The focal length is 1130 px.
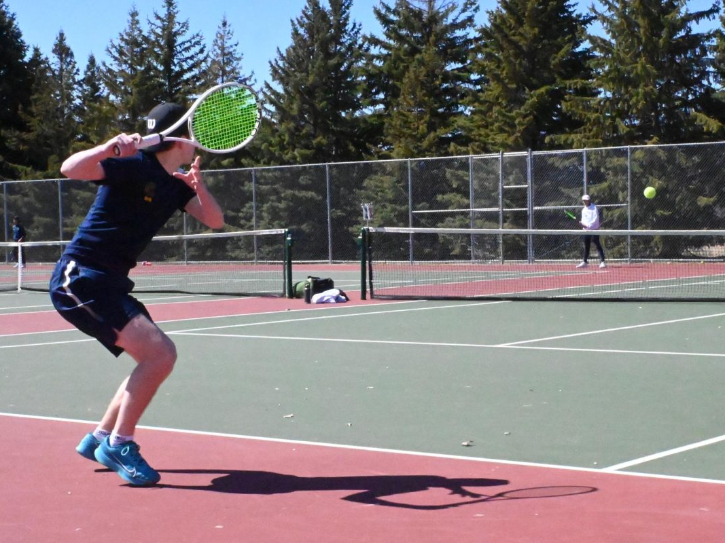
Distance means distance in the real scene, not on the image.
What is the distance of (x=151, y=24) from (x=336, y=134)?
10.7 meters

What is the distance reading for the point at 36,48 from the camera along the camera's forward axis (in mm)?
50254

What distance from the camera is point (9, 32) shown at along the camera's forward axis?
163 feet

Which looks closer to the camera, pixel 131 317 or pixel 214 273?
pixel 131 317

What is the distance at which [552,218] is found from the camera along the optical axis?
23.7 m

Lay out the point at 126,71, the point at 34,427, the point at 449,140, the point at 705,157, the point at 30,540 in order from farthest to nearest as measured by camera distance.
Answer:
the point at 126,71 → the point at 449,140 → the point at 705,157 → the point at 34,427 → the point at 30,540

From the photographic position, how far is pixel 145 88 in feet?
142

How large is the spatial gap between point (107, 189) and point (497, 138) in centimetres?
2928

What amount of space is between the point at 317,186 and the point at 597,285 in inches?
438

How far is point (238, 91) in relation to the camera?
6162 millimetres

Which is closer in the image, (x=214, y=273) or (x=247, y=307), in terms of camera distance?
(x=247, y=307)

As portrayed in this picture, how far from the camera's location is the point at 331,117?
132ft

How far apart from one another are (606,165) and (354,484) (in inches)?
749

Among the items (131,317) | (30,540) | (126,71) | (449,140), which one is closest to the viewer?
(30,540)

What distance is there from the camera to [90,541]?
13.2 ft

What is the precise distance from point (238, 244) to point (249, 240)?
275 mm

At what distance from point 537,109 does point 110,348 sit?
1173 inches

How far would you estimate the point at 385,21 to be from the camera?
4074 centimetres

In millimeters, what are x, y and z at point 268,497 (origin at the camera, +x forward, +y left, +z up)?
(4664, 388, -937)

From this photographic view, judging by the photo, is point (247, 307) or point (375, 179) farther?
point (375, 179)

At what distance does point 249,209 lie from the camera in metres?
28.7

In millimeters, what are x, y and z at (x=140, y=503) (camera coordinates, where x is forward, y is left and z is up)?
(4594, 904, -944)

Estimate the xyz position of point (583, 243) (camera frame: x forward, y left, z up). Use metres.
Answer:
(22.81, -4.47, 0.57)
